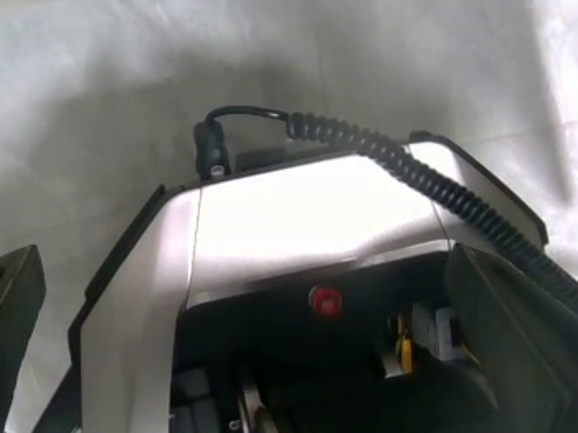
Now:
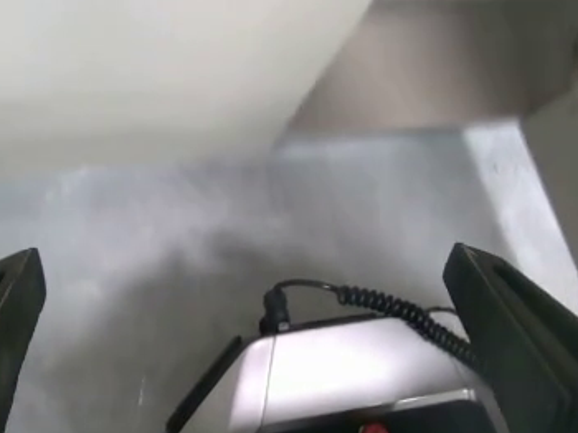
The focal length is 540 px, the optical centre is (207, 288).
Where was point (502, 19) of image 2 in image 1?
out of view
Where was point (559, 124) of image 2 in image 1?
out of view
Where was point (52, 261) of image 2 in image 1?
out of view
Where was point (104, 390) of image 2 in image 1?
[53, 274]
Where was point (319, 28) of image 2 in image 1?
out of view
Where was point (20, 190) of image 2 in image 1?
out of view
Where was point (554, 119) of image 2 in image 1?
out of view
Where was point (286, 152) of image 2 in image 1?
out of view
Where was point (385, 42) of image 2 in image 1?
out of view
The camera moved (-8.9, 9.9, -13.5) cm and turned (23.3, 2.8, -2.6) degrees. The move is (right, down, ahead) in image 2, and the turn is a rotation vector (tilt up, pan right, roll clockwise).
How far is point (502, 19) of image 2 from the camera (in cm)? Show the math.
Match in image 1: out of view, so can't triangulate
Depth by eye ≈ 78.3 cm
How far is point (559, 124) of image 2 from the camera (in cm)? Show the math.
Match in image 1: out of view, so can't triangulate
Depth by eye ≈ 72.1 cm
